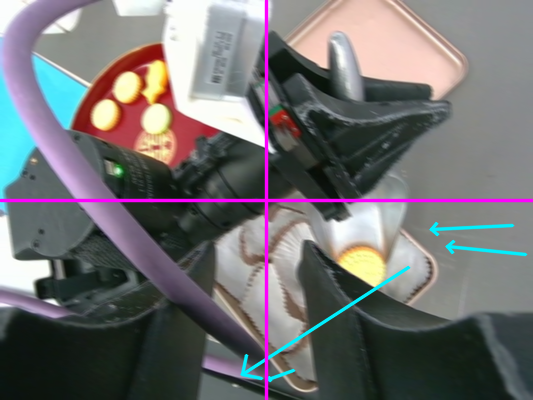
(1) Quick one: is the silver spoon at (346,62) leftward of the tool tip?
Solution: No
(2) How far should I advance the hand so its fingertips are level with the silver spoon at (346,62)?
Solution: 86mm
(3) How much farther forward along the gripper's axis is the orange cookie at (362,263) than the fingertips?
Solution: 77mm
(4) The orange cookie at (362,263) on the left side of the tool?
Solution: No
